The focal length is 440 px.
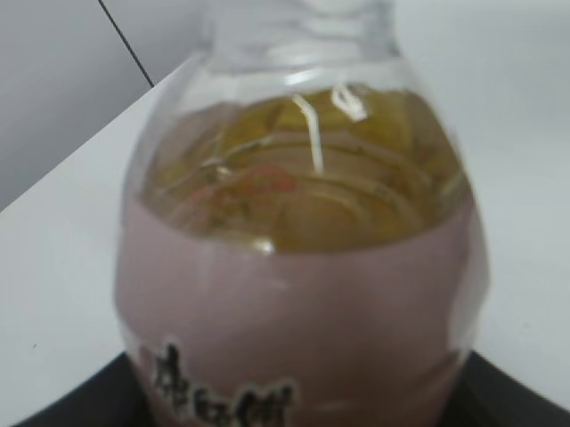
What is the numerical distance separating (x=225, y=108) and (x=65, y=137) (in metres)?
0.223

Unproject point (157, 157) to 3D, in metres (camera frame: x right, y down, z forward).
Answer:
(-0.116, -0.037, 0.398)

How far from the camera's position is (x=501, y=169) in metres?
0.272

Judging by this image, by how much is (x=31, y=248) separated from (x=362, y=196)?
0.866 ft

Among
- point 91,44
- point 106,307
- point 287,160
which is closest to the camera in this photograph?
point 106,307

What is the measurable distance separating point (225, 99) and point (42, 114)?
0.221m

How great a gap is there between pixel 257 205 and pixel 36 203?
207mm

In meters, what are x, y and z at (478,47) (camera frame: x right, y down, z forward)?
(0.160, -0.125, 0.364)

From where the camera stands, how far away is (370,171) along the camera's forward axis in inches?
13.34

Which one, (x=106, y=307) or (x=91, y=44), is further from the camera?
(x=91, y=44)

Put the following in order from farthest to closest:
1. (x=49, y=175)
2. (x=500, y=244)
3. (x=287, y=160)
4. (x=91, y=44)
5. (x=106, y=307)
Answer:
(x=91, y=44) > (x=49, y=175) > (x=287, y=160) > (x=106, y=307) > (x=500, y=244)

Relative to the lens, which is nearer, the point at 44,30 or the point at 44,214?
the point at 44,214

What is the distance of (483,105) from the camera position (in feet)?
1.037

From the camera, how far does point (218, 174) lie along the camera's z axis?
0.365 meters

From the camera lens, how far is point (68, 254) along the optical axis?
1.094ft

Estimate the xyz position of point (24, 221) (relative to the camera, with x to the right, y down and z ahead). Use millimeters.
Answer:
(-224, 19, 381)

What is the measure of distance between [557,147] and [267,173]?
20.0 cm

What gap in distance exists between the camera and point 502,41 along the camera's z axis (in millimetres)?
361

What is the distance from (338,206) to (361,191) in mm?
21

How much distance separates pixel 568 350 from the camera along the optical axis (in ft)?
0.636

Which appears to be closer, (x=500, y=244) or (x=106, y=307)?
(x=500, y=244)

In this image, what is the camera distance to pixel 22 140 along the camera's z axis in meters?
0.483

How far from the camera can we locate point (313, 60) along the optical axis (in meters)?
0.439
